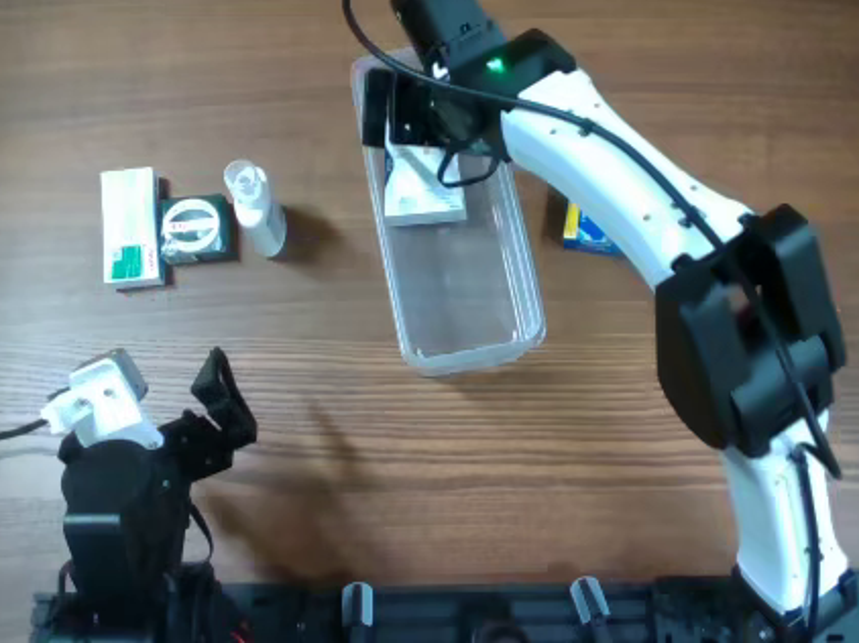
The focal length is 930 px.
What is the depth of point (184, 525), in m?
0.67
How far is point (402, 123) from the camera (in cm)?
79.0
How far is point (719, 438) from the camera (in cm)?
53.7
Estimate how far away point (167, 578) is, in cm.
64.4
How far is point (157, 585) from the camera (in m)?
0.61
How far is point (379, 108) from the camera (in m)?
0.81
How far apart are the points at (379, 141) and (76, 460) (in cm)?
36.5
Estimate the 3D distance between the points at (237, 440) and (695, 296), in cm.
41.2
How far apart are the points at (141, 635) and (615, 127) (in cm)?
43.4
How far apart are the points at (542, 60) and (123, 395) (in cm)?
45.8
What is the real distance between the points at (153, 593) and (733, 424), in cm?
38.9
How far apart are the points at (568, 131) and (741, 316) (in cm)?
15.5
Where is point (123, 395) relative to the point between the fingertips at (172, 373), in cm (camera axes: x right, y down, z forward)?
-4.3, 1.9, 0.2
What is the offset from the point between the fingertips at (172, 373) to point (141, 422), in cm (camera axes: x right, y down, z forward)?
-0.1, 3.0, -7.7
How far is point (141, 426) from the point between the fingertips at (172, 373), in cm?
8.6
